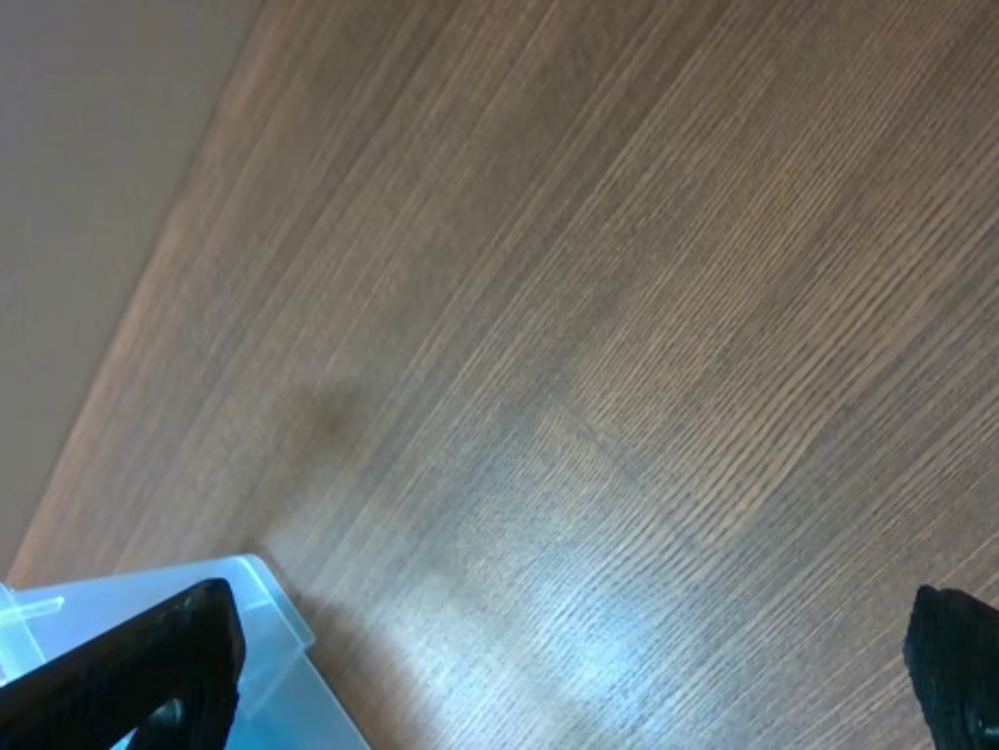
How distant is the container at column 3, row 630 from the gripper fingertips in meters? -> 0.314 metres
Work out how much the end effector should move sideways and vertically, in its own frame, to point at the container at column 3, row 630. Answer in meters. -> left 0.241 metres, then down 0.147 metres
